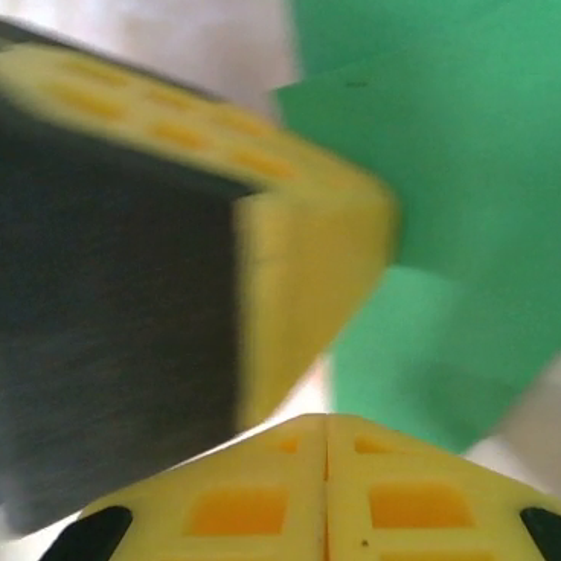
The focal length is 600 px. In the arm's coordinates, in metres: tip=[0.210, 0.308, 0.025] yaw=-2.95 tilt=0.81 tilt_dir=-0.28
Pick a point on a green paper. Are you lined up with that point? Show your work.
Green paper: at (548, 137)
Where the gripper would land, going straight down: (404, 403)
Gap right in the picture ≈ 0.025 m
Gap up in the picture ≈ 0.047 m
Picture right, in the arm's axes = (cos(yaw), sin(yaw)) = (cos(-2.95), sin(-2.95)) = (-0.982, -0.190)
Picture up, in the arm's axes = (-sin(yaw), cos(yaw)) = (0.190, -0.982)
Move = gap right × picture right + gap up × picture up = 0.025 × (-0.982, -0.190) + 0.047 × (0.190, -0.982) = (-0.016, -0.051) m
Goal = tip + move = (0.210, 0.308) + (-0.016, -0.051) = (0.194, 0.257) m
Length of the move = √((-0.016)² + (-0.051)²) = 0.053 m
Lined up (within 0.02 m)? 0.053 ≥ 0.02, so no
